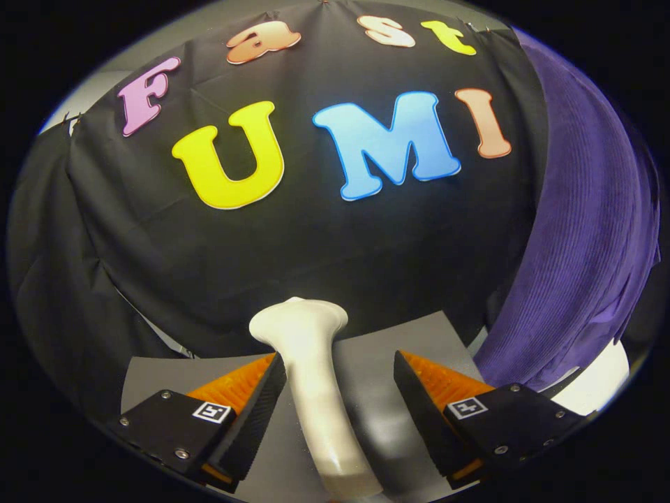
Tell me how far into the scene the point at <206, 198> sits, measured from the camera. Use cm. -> 53.8 cm
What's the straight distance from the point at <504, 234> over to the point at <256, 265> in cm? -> 88.7 cm
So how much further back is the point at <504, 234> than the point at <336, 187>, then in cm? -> 10.1 cm
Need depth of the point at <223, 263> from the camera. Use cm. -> 61.9 cm
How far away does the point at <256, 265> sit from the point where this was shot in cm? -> 64.4 cm
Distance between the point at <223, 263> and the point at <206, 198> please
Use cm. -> 22.1 cm
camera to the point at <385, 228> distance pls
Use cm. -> 65.6 cm
